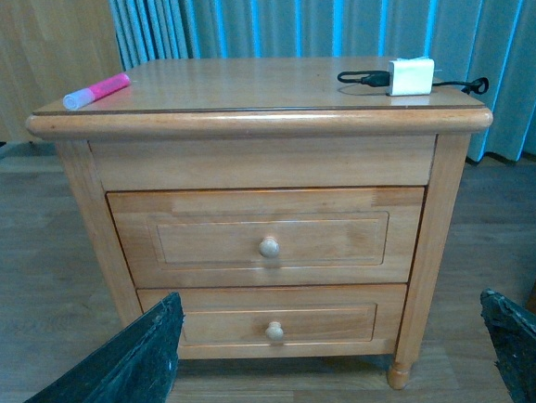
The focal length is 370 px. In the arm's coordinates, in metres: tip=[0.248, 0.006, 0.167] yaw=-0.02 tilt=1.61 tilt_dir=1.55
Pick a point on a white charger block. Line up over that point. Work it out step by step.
White charger block: at (411, 75)
Going straight down, the gripper lands: below the image
Error right in the image ≈ 0.119 m
Error up in the image ≈ 0.363 m
Image right, in the arm's axes = (cos(yaw), sin(yaw)) = (cos(-0.02), sin(-0.02)) = (1.000, -0.020)
Image up, in the arm's axes = (-sin(yaw), cos(yaw)) = (0.020, 1.000)
Move = error right · image right + error up · image up = 0.119 · (1.000, -0.020) + 0.363 · (0.020, 1.000) = (0.126, 0.361) m
New position = tip + move = (0.248, 0.006) + (0.126, 0.361) = (0.374, 0.367) m
Distance to move = √(0.126² + 0.361²) = 0.382 m
Lined up before the move (within 0.02 m)? 0.382 ≥ 0.02, so no
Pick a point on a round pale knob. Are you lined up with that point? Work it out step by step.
Round pale knob: at (268, 247)
Going straight down, the gripper lands: below the image
Error right in the image ≈ -0.049 m
Error up in the image ≈ 0.304 m
Image right, in the arm's axes = (cos(yaw), sin(yaw)) = (cos(-0.02), sin(-0.02)) = (1.000, -0.020)
Image up, in the arm's axes = (-sin(yaw), cos(yaw)) = (0.020, 1.000)
Move = error right · image right + error up · image up = -0.049 · (1.000, -0.020) + 0.304 · (0.020, 1.000) = (-0.043, 0.305) m
New position = tip + move = (0.248, 0.006) + (-0.043, 0.305) = (0.205, 0.311) m
Distance to move = √((-0.043)² + 0.305²) = 0.308 m
Lined up (within 0.02 m)? 0.308 ≥ 0.02, so no
